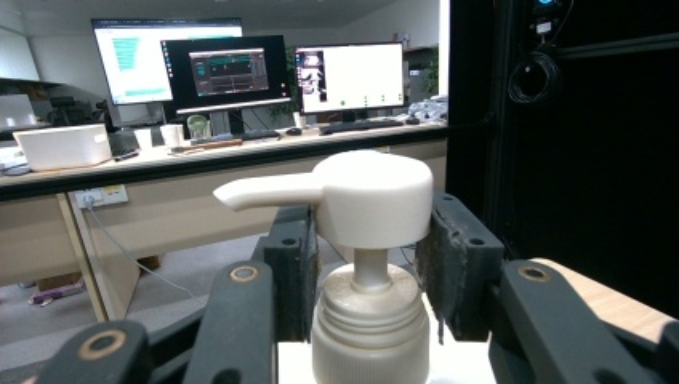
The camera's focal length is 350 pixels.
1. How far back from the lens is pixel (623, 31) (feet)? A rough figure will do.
3
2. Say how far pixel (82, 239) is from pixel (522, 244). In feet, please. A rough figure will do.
6
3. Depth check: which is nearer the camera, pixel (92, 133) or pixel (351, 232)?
pixel (351, 232)
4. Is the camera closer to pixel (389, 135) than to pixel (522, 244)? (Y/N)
Y
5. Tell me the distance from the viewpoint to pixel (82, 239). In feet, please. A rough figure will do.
4
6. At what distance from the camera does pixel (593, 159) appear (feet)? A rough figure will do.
4
